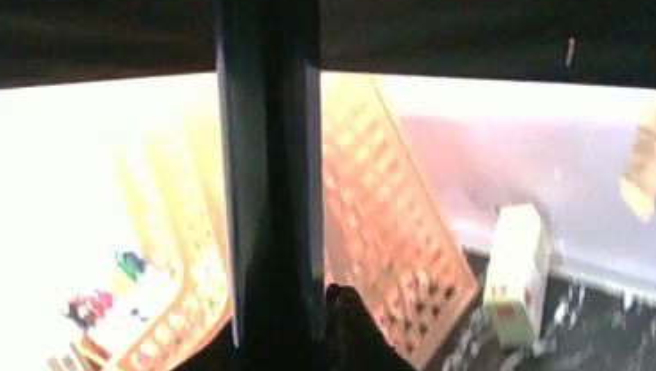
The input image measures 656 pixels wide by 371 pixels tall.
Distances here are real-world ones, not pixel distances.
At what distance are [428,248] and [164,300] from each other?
0.279 m

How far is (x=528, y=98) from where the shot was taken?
0.609 metres

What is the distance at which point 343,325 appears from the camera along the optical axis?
0.116 metres

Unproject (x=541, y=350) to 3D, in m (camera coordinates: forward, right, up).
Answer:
(0.641, 0.179, -0.139)

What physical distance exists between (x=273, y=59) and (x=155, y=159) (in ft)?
2.469

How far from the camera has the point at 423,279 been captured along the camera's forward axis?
73.6 cm

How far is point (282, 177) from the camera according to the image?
0.095 metres

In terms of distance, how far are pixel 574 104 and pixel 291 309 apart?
516 mm

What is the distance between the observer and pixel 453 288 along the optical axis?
2.414 ft

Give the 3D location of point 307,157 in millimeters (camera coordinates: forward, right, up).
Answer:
(96, -2, 3)

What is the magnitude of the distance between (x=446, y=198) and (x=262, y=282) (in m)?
0.700

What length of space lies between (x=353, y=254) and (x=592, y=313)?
0.219m

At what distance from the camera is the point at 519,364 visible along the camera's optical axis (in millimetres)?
639

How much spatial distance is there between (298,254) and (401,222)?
0.621m

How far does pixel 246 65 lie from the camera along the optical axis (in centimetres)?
9.0

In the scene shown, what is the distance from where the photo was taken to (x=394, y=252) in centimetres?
72.6

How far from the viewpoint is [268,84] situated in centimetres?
9.1

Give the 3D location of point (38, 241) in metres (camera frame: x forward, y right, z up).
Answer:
(0.854, -0.319, -0.062)
